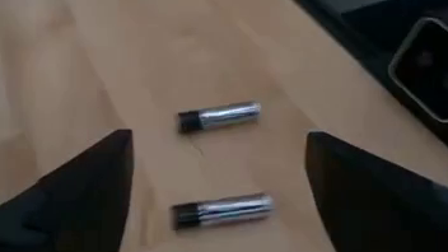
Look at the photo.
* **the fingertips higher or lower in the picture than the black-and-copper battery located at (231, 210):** higher
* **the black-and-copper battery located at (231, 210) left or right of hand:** right
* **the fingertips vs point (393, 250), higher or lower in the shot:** higher
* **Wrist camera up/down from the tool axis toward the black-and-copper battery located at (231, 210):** down
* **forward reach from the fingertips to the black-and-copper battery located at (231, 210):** 5.3 centimeters
